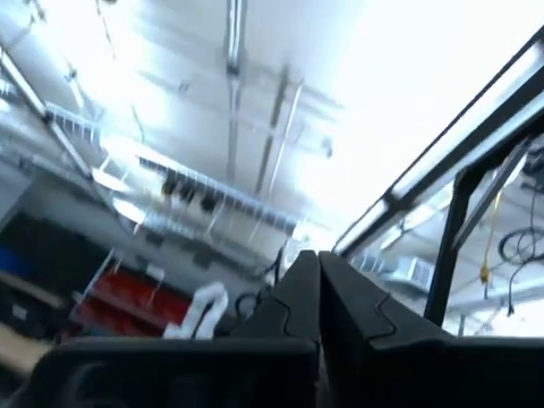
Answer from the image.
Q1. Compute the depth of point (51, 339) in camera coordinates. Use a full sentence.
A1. The image puts point (51, 339) at a depth of 9.1 ft.

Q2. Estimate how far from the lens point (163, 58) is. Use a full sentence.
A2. The z-distance from the camera to point (163, 58) is 8.9 ft.

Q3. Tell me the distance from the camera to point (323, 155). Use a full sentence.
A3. From the lens, point (323, 155) is about 9.1 ft away.

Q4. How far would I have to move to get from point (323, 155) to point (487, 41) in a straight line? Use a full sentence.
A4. As the crow flies, point (323, 155) to point (487, 41) is 4.6 ft.

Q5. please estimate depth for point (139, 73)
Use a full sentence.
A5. Point (139, 73) has a depth from the camera of 9.8 ft.

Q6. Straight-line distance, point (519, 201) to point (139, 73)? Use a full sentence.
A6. The 3D distance between point (519, 201) and point (139, 73) comes to 9.6 ft.

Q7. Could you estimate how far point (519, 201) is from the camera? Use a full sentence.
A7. From the viewpoint of this photo, point (519, 201) is 7.4 ft away.

